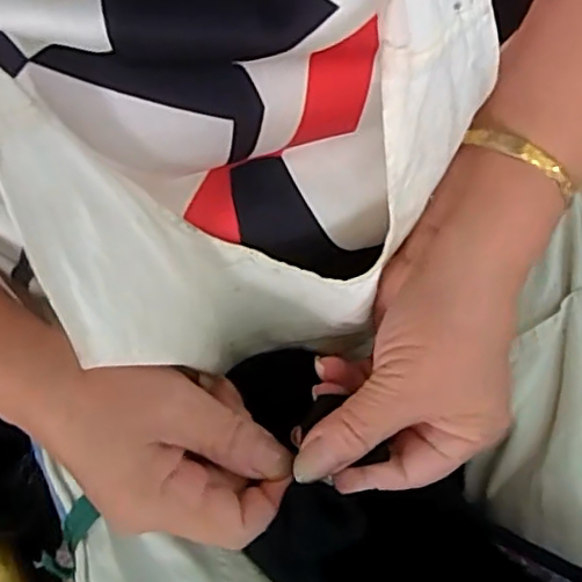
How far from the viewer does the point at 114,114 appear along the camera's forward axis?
0.223 m

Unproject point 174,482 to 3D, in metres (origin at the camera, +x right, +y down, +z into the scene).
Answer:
(-0.047, 0.079, 0.281)

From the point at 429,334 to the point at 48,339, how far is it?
0.158 meters

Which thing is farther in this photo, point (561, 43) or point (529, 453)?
point (529, 453)

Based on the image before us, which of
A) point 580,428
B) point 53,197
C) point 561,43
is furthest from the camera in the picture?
point 580,428

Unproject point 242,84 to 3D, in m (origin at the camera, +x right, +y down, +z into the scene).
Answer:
(-0.014, -0.062, 0.213)

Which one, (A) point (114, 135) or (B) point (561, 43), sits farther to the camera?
(B) point (561, 43)

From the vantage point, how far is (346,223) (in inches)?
11.66

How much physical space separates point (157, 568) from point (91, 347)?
139 millimetres

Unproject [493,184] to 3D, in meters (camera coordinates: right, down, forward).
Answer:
(0.084, -0.043, 0.274)

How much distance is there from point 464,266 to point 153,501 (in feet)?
0.514

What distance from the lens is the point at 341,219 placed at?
11.69 inches

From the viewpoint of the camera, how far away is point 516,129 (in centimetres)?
27.3

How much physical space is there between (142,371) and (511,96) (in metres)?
0.190

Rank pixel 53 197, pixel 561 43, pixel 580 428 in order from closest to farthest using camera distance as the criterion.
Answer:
pixel 53 197
pixel 561 43
pixel 580 428

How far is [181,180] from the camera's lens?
0.274 m

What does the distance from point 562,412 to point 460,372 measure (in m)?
0.096

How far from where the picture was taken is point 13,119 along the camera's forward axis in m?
0.200

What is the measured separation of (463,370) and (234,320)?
0.117m

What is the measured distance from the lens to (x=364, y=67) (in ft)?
0.693

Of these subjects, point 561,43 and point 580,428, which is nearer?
point 561,43

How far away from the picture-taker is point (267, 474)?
29.8cm

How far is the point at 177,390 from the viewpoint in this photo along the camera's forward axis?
0.291 meters
